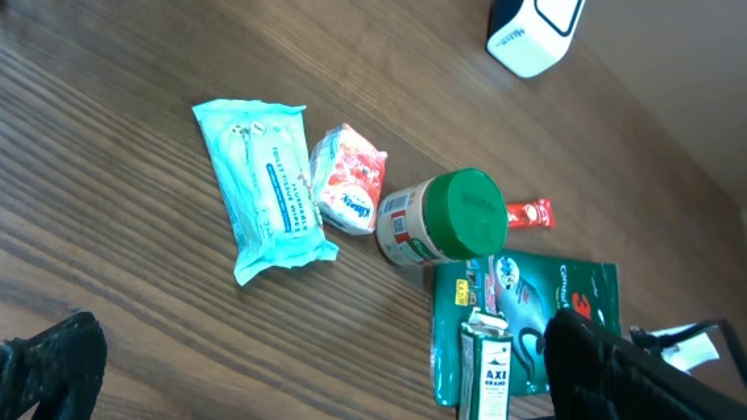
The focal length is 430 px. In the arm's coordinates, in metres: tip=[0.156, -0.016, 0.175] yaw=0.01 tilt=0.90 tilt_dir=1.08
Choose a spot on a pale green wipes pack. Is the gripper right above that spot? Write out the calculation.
Pale green wipes pack: at (253, 129)
Where the gripper would land: (153, 323)
Error right in the picture ≈ 0.045 m
Error up in the picture ≈ 0.127 m
Picture right, in the arm's axes = (cos(yaw), sin(yaw)) = (cos(0.01), sin(0.01)) = (1.000, 0.010)
Picture up, in the arm's axes = (-sin(yaw), cos(yaw)) = (-0.010, 1.000)
Move = error right × picture right + error up × picture up = 0.045 × (1.000, 0.010) + 0.127 × (-0.010, 1.000) = (0.044, 0.127) m
Target = tip + move = (0.156, -0.016) + (0.044, 0.127) = (0.200, 0.111) m
Length of the move = √(0.044² + 0.127²) = 0.134 m
Lined up (within 0.02 m)? 0.134 ≥ 0.02, so no
